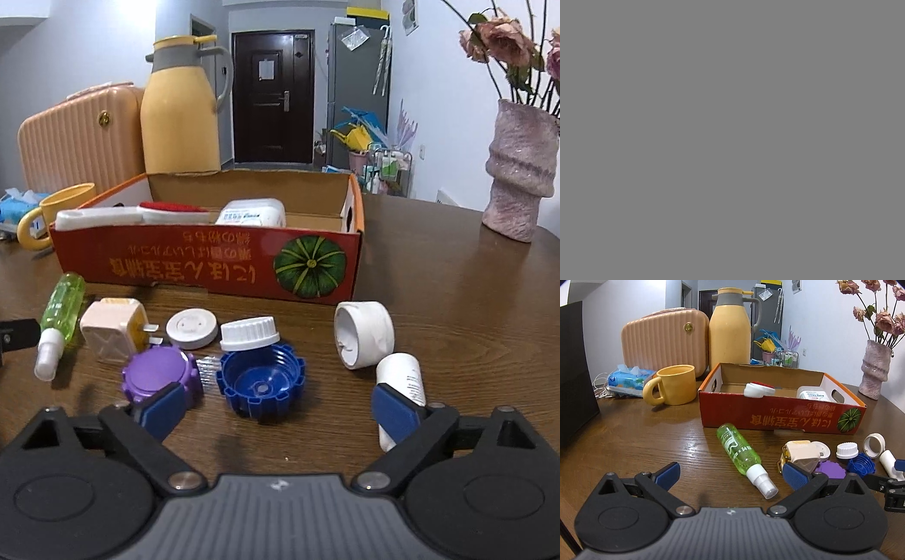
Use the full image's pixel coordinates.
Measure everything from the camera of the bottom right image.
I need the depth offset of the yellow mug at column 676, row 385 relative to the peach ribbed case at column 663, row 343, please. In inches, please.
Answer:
-3.5 in
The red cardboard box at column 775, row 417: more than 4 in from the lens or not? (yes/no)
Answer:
yes
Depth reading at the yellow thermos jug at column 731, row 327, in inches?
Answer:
16.3 in
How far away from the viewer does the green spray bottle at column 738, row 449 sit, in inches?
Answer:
8.0 in
